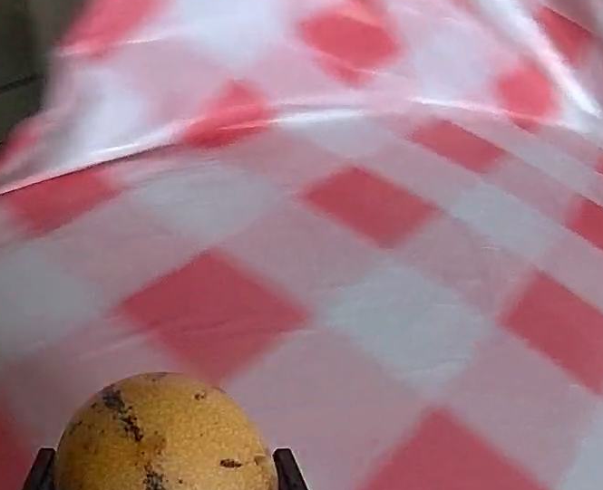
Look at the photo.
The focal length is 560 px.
distance from camera to the spot at 18,12: 127.3cm.
Distance (the spot at 534,171, the spot at 308,20): 17.0cm.
distance from camera to the spot at 308,20: 31.9cm.
depth of the spot at 534,171: 34.5cm.
